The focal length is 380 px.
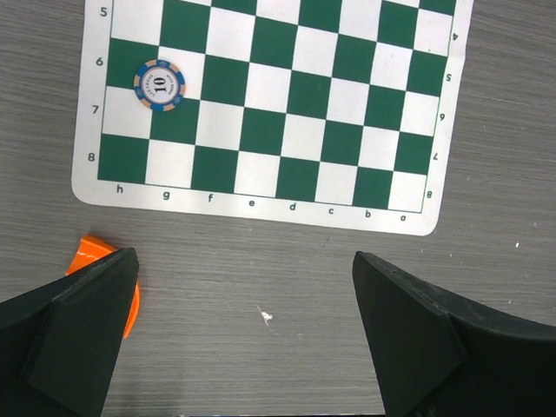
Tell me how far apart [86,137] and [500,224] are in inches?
15.98

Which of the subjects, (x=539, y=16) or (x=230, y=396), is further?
(x=539, y=16)

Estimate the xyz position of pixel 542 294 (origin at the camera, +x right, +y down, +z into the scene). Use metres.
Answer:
(0.290, 0.094, 0.431)

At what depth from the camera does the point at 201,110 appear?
30.5 centimetres

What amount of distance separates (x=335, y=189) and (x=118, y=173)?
0.619 ft

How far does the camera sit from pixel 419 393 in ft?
0.31

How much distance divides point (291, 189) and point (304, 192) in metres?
0.01

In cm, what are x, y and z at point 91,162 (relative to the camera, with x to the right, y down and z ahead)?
(-14.8, -3.6, 28.7)

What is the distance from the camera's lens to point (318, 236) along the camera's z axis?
0.35 m

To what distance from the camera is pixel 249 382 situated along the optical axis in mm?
350

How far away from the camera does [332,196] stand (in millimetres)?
347

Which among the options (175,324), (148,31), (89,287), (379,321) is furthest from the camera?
(175,324)

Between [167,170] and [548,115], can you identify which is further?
[548,115]

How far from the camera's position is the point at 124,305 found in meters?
0.13

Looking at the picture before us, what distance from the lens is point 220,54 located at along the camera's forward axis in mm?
304

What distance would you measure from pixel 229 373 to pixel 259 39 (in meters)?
0.30

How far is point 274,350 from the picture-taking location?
35.2cm
